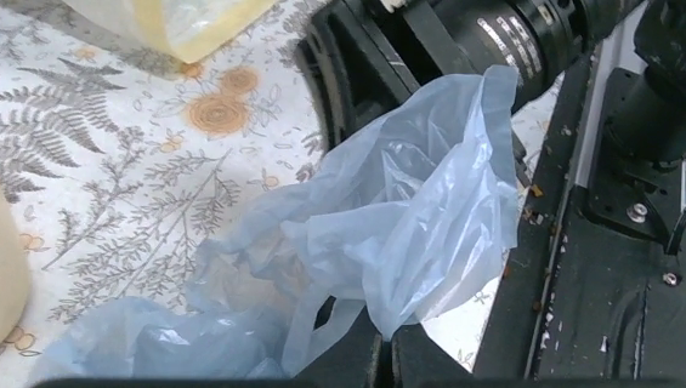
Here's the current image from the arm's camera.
Is it the point at (270, 26) or the point at (192, 249) that's farther from the camera?

The point at (270, 26)

What's the z-distance of the point at (672, 287) from the camera? Give it in cm.

32.8 centimetres

Could you estimate how far the point at (380, 367) is from the camera? Give it in cm.

9.3 centimetres

Who's closer to the camera, the point at (520, 38) or the point at (321, 229)?

The point at (321, 229)

Give me the range from the camera to the point at (398, 237). Give it in cm.

11.7 centimetres

What distance is there between the point at (270, 26) and the point at (321, 229)? Give it in cm.

39.4 centimetres

